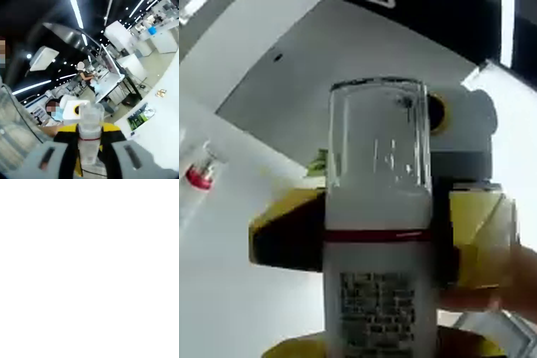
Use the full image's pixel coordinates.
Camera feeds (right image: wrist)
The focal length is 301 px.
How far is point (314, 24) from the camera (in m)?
3.246
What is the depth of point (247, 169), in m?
0.947
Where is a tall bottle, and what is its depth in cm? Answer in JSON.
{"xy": [378, 290], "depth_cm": 7.1}
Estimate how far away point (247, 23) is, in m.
2.255
